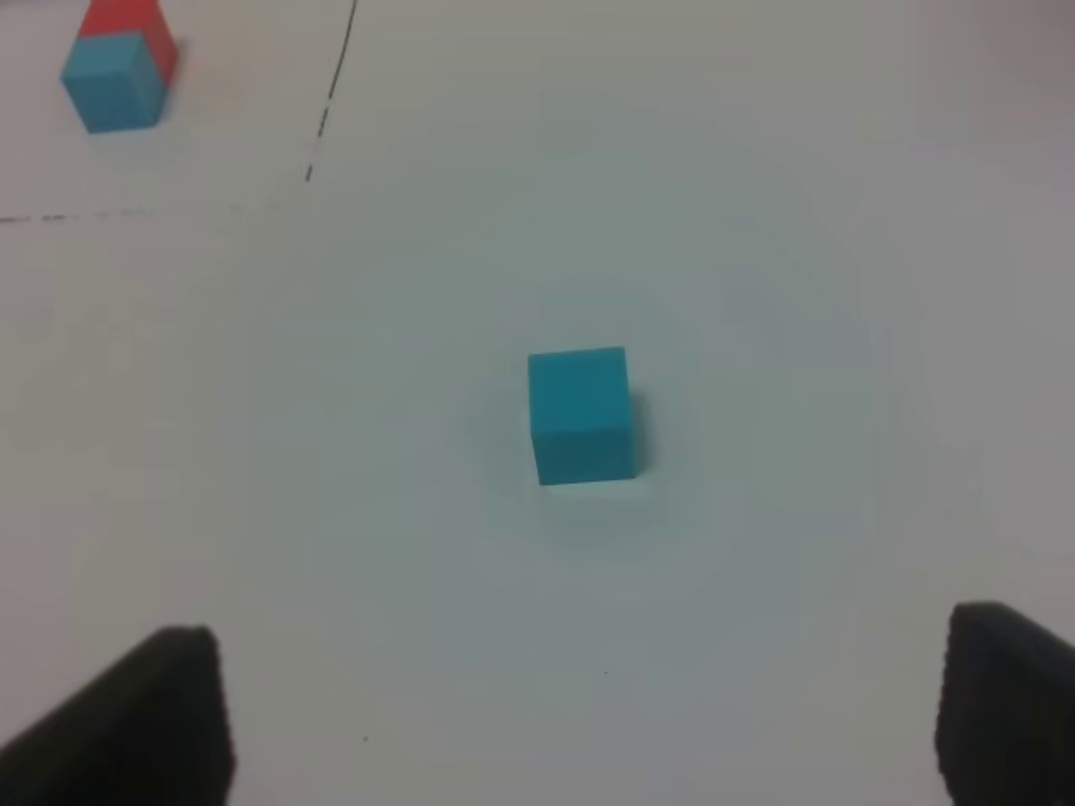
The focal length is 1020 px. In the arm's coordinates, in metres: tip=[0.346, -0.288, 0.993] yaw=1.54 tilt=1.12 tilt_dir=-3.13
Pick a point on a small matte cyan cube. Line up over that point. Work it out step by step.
Small matte cyan cube: pixel (580, 393)
Going straight down, the gripper lands: below the picture
Offset right in the picture ≈ 0.009 m
Offset up in the picture ≈ 0.220 m
Picture right, in the arm's axes = (cos(yaw), sin(yaw)) = (cos(1.54), sin(1.54)) = (0.031, 1.000)
Picture up, in the arm's axes = (-sin(yaw), cos(yaw)) = (-1.000, 0.031)
Move = offset right × picture right + offset up × picture up = 0.009 × (0.031, 1.000) + 0.220 × (-1.000, 0.031) = (-0.220, 0.016) m
Goal = tip + move = (0.346, -0.288) + (-0.220, 0.016) = (0.126, -0.272) m
Distance to move = √((-0.220)² + 0.016²) = 0.221 m
Lined up to begin with (within 0.02 m)? 0.221 ≥ 0.02, so no
